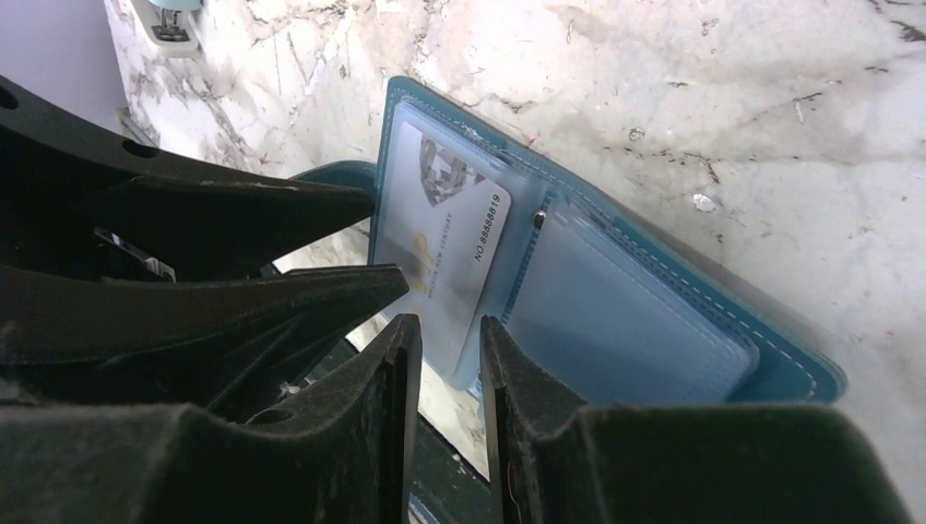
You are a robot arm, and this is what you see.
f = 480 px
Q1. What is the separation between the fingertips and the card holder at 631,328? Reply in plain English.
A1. Measured at the fingertips, my distance to the card holder at 631,328 is 58 mm.

